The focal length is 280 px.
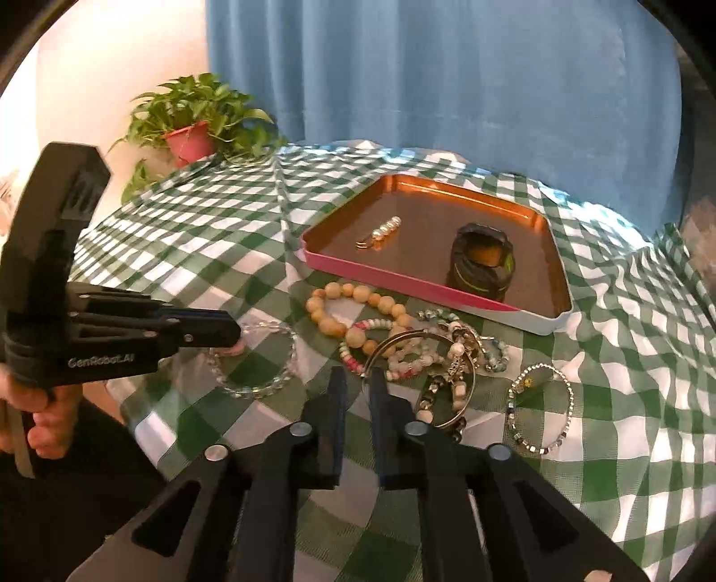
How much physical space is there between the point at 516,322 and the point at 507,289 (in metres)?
0.048

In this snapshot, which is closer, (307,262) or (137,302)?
(137,302)

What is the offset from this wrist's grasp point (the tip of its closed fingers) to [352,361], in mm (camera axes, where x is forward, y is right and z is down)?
(34, -4, -2)

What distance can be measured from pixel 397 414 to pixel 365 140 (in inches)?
26.70

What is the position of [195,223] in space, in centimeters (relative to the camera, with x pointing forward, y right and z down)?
(34.0, -23.5, -11.7)

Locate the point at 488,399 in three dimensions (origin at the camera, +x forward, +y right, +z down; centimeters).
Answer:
(14.2, 7.8, 5.6)

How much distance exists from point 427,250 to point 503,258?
0.256ft

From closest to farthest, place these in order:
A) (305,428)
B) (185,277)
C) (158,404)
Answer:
(305,428)
(158,404)
(185,277)

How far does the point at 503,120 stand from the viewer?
0.372m

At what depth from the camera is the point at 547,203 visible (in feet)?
1.206

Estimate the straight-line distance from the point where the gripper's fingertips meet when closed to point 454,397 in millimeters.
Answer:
58

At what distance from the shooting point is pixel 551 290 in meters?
0.212

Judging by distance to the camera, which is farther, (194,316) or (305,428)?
(194,316)

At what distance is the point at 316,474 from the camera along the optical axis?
2.51 inches

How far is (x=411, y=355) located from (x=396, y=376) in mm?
19

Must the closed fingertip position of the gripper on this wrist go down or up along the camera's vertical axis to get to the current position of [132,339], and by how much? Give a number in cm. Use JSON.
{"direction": "up", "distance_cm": 2.2}

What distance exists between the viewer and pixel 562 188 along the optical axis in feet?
1.255

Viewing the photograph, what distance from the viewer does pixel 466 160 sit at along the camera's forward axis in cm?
49.5

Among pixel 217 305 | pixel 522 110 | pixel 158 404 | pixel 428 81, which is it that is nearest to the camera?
pixel 158 404

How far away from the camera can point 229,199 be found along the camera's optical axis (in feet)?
1.310

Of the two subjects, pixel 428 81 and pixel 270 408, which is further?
pixel 428 81

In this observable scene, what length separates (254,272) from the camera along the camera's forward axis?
237 mm

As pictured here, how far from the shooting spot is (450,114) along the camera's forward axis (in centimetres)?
46.5

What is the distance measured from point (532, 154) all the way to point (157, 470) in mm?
648

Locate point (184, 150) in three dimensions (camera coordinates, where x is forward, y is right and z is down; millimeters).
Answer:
(512, -436, -386)

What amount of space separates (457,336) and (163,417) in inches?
7.72

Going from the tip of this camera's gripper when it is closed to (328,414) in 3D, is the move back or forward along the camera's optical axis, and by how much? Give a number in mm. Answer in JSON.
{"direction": "back", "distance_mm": 43}
